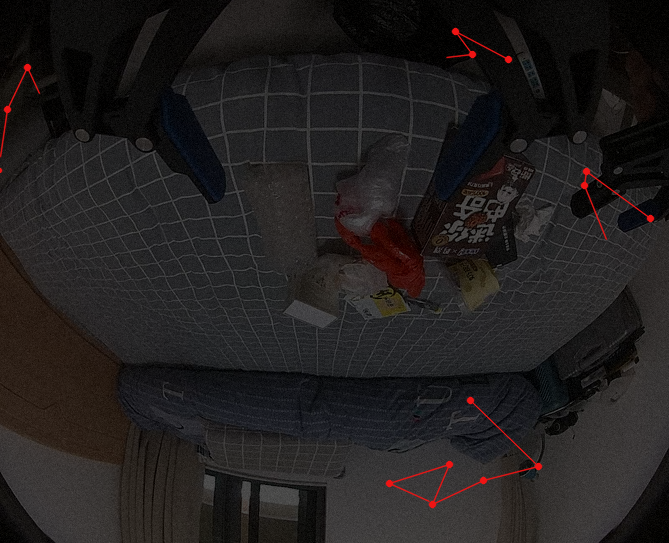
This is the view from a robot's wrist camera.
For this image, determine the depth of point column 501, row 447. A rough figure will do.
75 cm
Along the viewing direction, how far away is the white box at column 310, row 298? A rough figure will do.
35 cm
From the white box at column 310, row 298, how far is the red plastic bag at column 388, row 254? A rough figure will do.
13 cm
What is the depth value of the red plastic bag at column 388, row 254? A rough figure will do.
28 cm
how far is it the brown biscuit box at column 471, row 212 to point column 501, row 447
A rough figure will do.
118 cm
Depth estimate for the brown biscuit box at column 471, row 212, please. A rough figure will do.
23 cm
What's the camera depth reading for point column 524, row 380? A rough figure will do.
85 cm
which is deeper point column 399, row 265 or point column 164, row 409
Point column 164, row 409
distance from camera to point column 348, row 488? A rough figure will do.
93 cm
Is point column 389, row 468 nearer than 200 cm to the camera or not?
Yep
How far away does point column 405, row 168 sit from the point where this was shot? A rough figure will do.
24 cm
